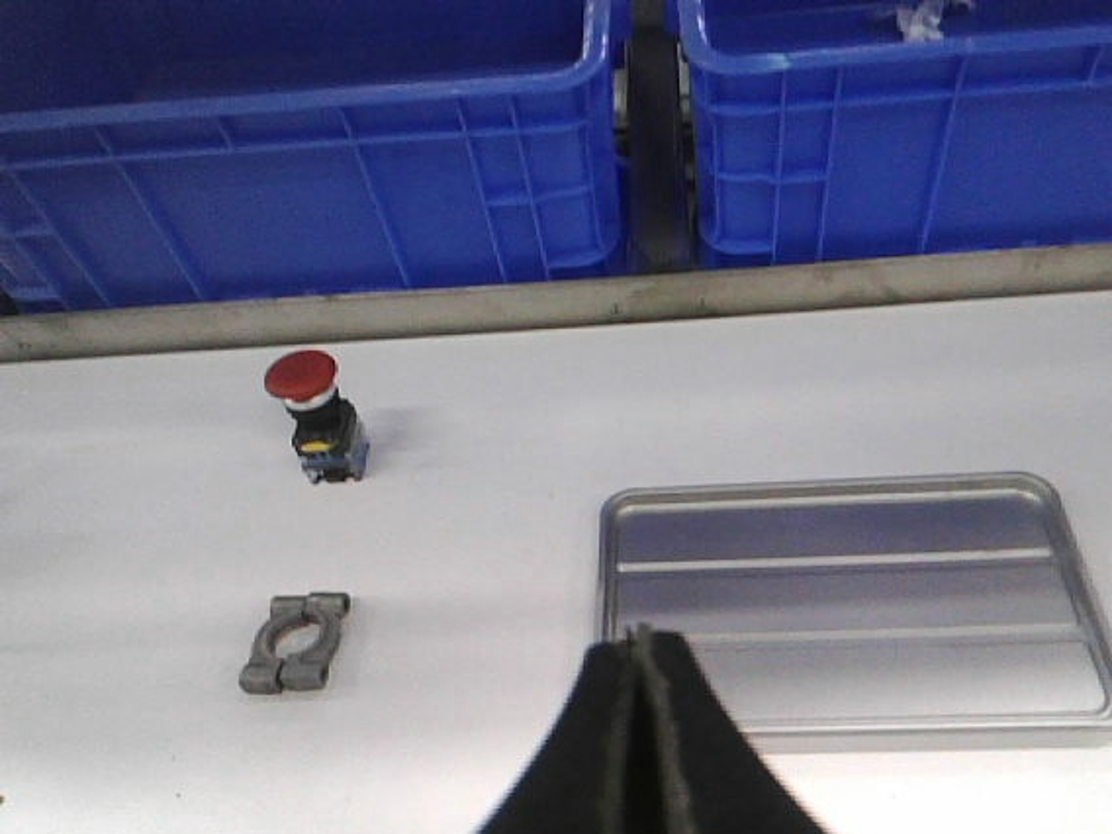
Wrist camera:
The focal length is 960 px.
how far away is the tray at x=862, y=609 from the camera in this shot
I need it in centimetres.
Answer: 46.5 cm
